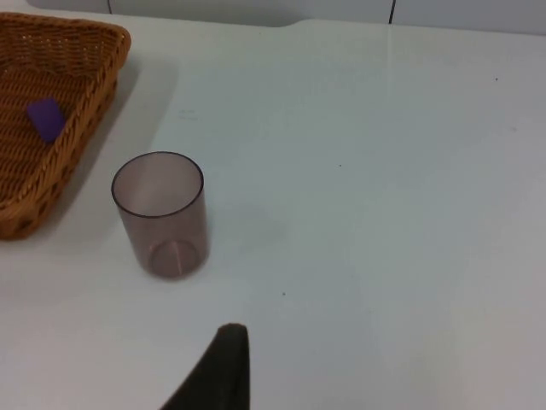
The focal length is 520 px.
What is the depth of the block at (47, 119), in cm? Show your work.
Real size ≈ 3.2 cm
Edges: (34, 127), (62, 110)
Size in the image = √((62 − 34)² + (127 − 110)²) = 33 px
Depth = focal length × real size / size in the image = 520 × 3.2 / 33 = 50.4 cm
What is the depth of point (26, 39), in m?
0.613
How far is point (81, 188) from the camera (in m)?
0.520
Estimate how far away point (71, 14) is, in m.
0.741
